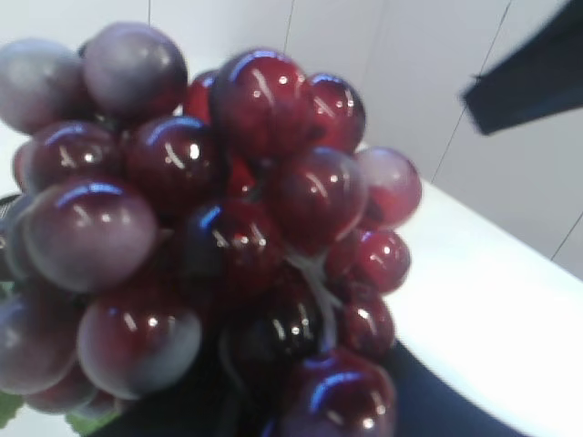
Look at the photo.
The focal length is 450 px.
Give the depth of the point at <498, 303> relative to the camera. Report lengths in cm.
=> 54.1 cm
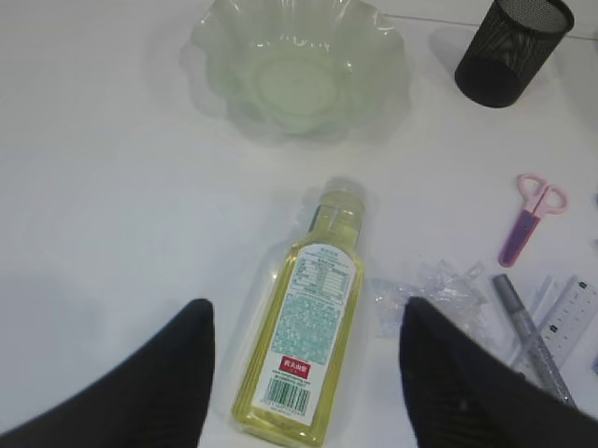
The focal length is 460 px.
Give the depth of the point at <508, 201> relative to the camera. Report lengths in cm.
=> 46.0 cm
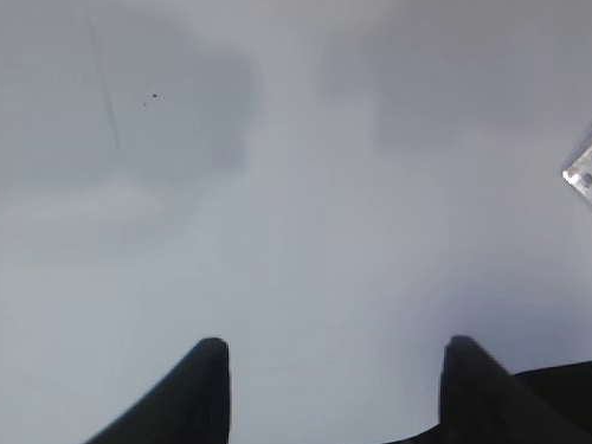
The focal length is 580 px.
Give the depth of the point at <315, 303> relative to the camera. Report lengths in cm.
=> 23.8 cm
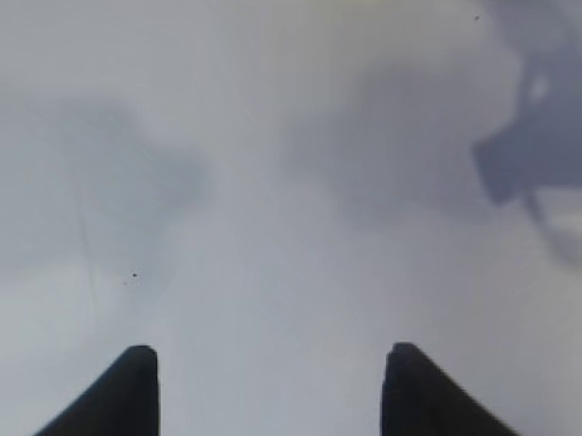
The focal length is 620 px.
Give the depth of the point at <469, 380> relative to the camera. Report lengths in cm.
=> 25.9 cm
